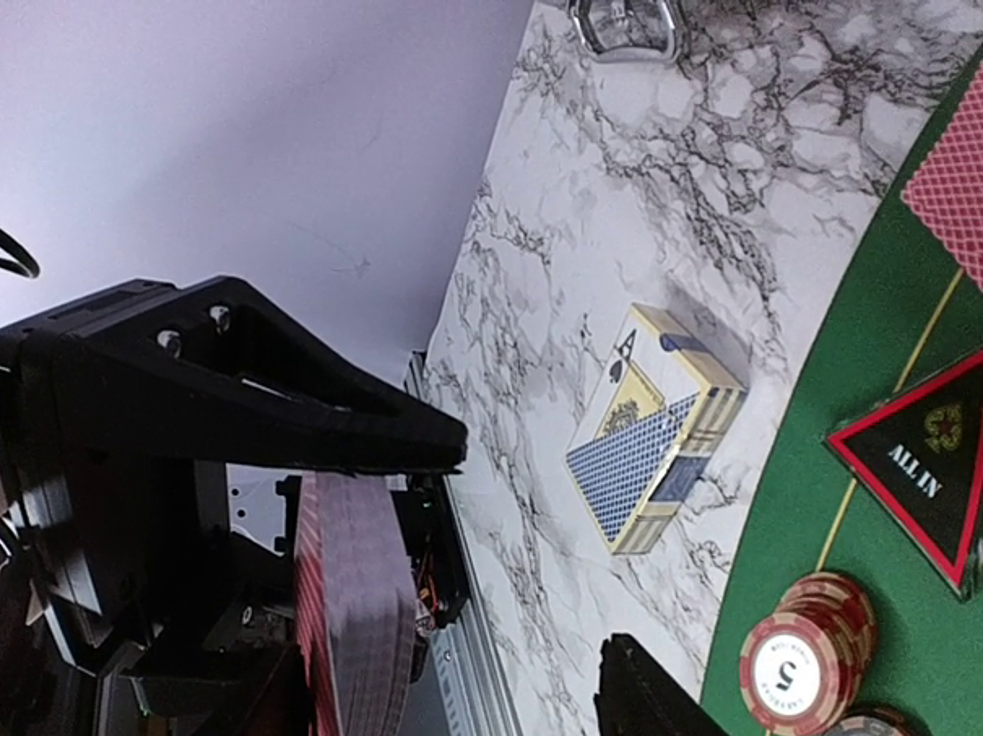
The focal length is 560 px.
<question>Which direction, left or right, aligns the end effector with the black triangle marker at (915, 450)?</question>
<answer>Right.</answer>
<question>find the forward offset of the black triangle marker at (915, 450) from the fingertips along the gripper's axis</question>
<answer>3.1 cm.</answer>
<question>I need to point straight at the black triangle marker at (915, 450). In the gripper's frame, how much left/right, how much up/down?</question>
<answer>Right 12.2 cm, up 2.3 cm.</answer>
